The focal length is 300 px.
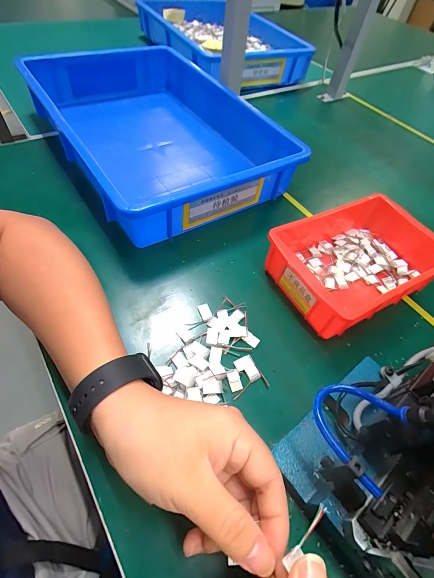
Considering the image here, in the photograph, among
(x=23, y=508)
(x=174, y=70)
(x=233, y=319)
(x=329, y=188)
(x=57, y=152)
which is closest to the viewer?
(x=233, y=319)

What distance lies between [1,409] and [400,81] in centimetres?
170.3

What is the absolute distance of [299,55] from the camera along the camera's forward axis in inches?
27.06

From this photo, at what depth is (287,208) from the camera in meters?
0.474

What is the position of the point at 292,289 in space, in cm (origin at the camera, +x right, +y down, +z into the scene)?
(8.8, 0.1, 34.8)

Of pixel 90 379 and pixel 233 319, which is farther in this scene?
pixel 233 319

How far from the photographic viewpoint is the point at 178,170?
49.2 centimetres

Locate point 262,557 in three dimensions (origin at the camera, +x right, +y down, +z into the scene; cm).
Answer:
(2.5, 14.8, 16.4)

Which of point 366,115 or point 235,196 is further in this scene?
point 366,115

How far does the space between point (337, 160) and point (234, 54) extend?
271mm

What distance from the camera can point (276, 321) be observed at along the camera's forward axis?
13.63 inches

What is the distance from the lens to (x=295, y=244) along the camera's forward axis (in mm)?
391

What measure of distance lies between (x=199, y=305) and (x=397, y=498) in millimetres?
232

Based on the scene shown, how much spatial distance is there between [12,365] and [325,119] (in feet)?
4.012

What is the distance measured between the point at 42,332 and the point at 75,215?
221 mm

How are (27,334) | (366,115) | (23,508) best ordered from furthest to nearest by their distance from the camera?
1. (27,334)
2. (366,115)
3. (23,508)

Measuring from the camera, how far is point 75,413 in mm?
204

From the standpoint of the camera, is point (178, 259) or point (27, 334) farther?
point (27, 334)

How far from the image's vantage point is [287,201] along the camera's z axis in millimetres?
478

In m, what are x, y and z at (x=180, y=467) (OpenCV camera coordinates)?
(-0.021, 0.103, 0.172)

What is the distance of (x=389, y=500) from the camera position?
7.79 inches

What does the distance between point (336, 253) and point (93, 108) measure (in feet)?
1.659

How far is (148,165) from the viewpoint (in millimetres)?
493
